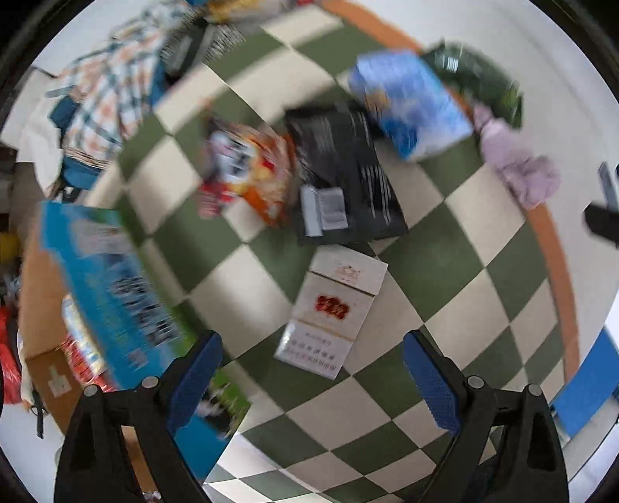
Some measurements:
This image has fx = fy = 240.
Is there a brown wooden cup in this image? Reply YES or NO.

NO.

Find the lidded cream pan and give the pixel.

No lidded cream pan in this image.

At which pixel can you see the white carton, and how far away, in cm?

(333,311), 18cm

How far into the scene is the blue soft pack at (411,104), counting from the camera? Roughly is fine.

14cm.

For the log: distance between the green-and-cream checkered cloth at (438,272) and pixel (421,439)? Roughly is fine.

19cm.

